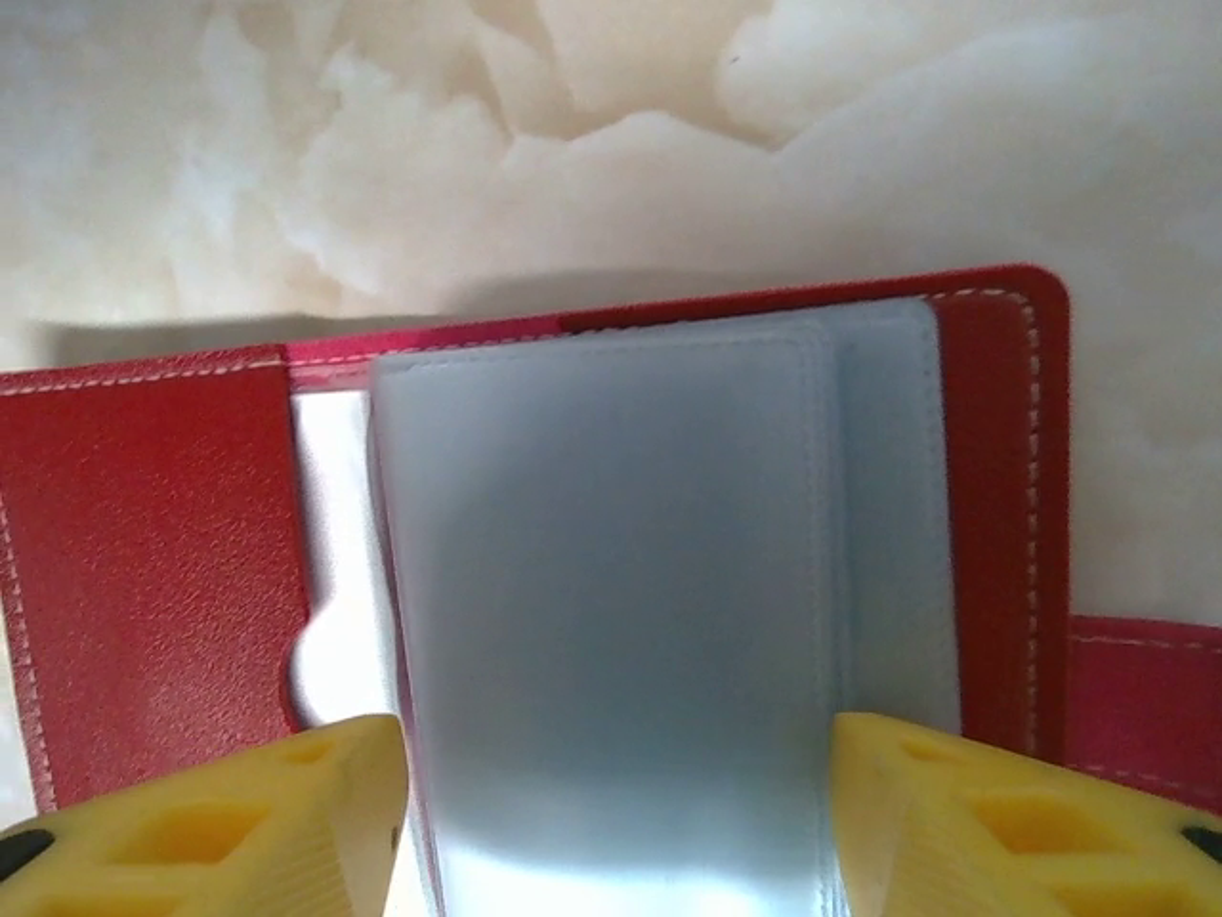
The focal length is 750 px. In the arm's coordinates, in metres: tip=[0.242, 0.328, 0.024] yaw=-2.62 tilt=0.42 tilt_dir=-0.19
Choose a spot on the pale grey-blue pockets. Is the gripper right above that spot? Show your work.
Pale grey-blue pockets: at (611, 631)
Spot straight below the gripper: (616, 750)
Error right in the image ≈ -0.001 m
Error up in the image ≈ 0.017 m
Image right, in the arm's axes = (cos(yaw), sin(yaw)) = (cos(-2.62), sin(-2.62)) = (-0.867, -0.498)
Image up, in the arm's axes = (-sin(yaw), cos(yaw)) = (0.498, -0.867)
Move = error right × image right + error up × image up = -0.001 × (-0.867, -0.498) + 0.017 × (0.498, -0.867) = (0.009, -0.014) m
Target = tip + move = (0.242, 0.328) + (0.009, -0.014) = (0.251, 0.314) m
Distance to move = √(0.009² + (-0.014)²) = 0.017 m
Lined up (within 0.02 m)? 0.017 < 0.02, so yes
